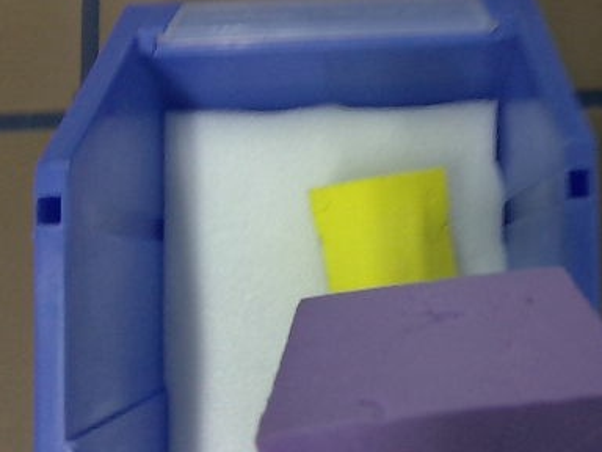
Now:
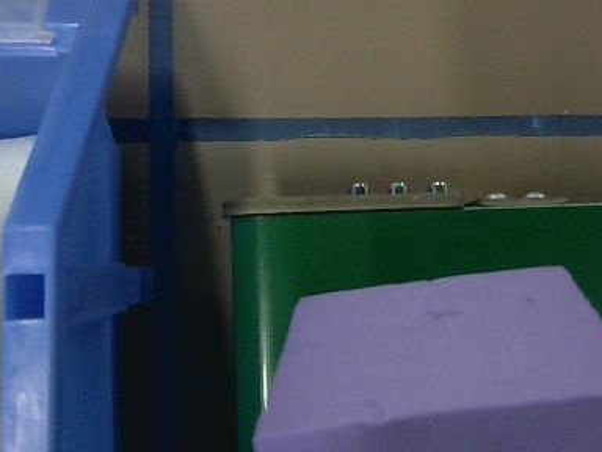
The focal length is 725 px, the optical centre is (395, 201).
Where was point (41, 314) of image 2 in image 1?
[594, 190]
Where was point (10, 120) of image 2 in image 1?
[442, 88]
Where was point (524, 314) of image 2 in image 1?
moved
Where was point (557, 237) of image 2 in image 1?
out of view
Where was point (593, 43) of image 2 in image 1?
out of view
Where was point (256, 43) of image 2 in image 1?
[590, 29]
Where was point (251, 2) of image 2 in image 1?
out of view
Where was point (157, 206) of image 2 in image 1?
hidden
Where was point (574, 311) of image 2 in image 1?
on the gripper
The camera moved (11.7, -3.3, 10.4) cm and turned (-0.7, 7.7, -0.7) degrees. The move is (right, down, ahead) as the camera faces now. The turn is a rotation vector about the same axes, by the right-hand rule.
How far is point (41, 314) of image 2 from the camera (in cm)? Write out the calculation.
Match in image 1: (594, 190)
Lens distortion: small
Corrected for the turn = (594, 190) rotated by (0.7, -7.7, 0.7) degrees = (493, 183)
Parallax in x = 493 - 41 = 452 px
Pixels from centre = 493 - 395 = 98 px
Depth = (focal length * move right - pixels from centre * move ahead) / parallax = (725 * 11.7 - 98 * 10.4) / 452 = (8482.5 - 1019.2) / 452 = 7463.3 / 452 = 16.5 cm
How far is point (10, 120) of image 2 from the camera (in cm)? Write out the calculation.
Match in image 1: (442, 88)
Lens distortion: small
Corrected for the turn = (442, 88) rotated by (0.7, -7.7, 0.7) degrees = (346, 79)
Parallax in x = 346 - 10 = 336 px
Pixels from centre = 346 - 395 = -49 px
Depth = (focal length * move right - pixels from centre * move ahead) / parallax = (725 * 11.7 - (-49) * 10.4) / 336 = (8482.5 - (-509.6)) / 336 = 8992.1 / 336 = 26.8 cm
